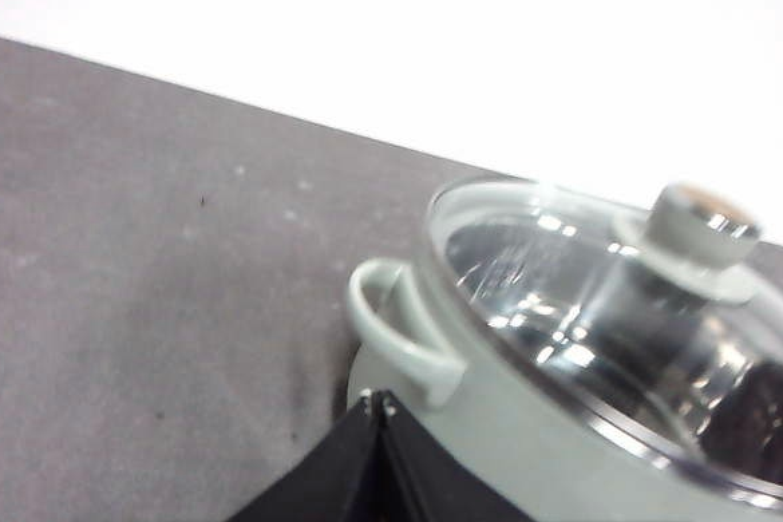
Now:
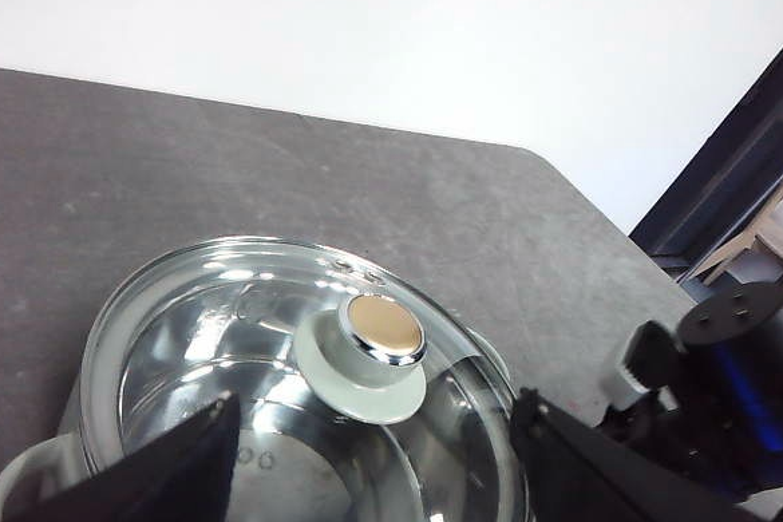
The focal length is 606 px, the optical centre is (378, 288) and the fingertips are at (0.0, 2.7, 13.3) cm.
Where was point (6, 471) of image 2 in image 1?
[358, 271]
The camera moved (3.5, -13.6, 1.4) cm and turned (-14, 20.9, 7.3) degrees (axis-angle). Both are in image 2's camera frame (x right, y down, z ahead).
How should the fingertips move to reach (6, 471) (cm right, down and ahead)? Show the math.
Same point in image 1: (358, 271)
Lens distortion: small
Corrected for the turn = (358, 271) rotated by (14, -20.9, -7.3) degrees = (104, 128)
Parallax in y = 128 - 471 = -343 px
Pixels from centre = 128 - 288 = -160 px
Depth = (focal length * move down - pixels from centre * move ahead) / parallax = (606 * (-13.6) - (-160) * 1.4) / (-343) = (-8241.6 - (-224)) / (-343) = -8017.6 / (-343) = 23.4 cm
Right of the camera = (x - centre x) * depth / focal length = (6 - 378) * 23.4 / 606 = -14.4 cm
Down from the camera = (y - centre y) * depth / focal length = (471 - 288) * 23.4 / 606 = 7.1 cm
From the fingertips = (right, down, depth) - fingertips = (-14.4, 7.1, 23.4) - (0.0, 2.7, 13.3) = (-14.4, 4.4, 10.1) cm
Between the fingers? no
